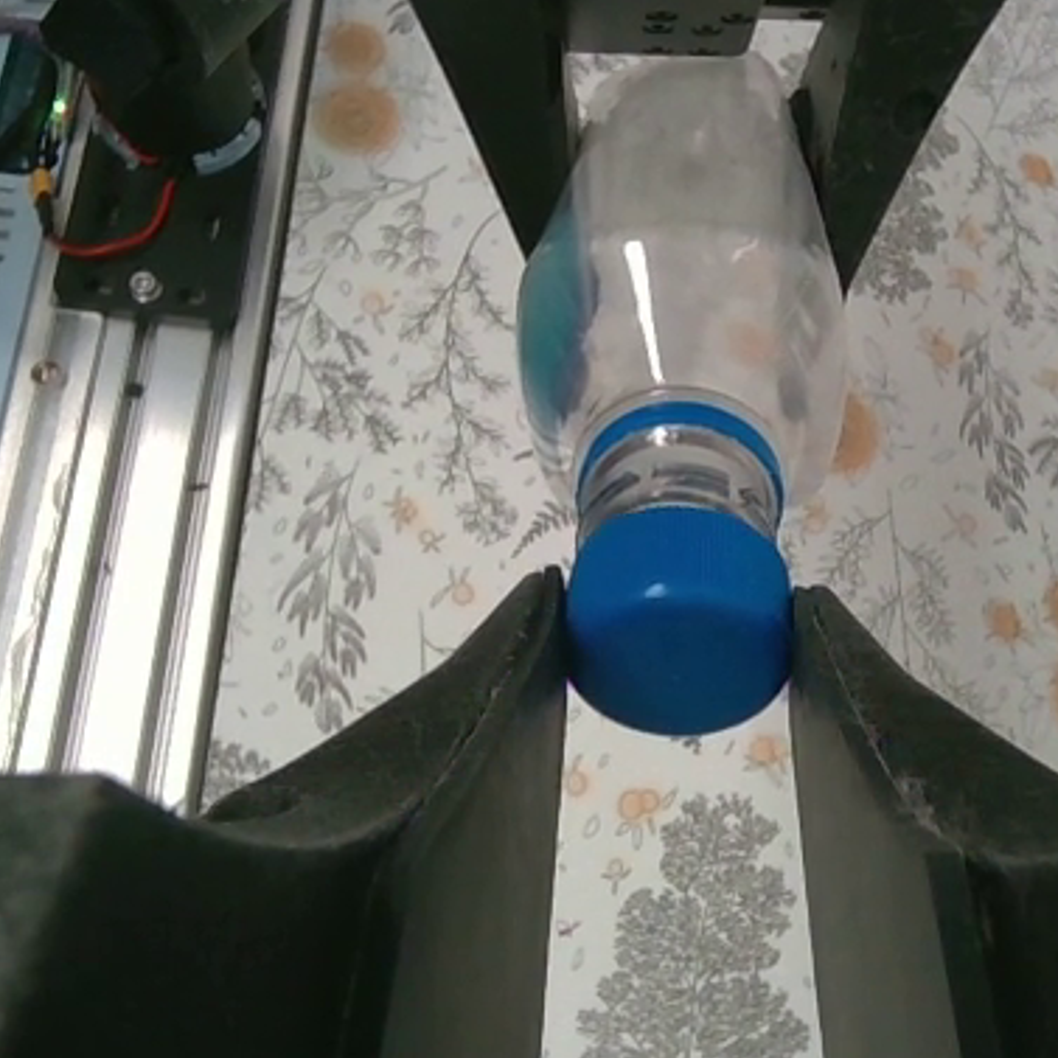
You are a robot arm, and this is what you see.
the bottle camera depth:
0.17 m
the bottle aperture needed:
0.05 m
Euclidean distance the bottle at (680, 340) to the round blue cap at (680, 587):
0.05 m
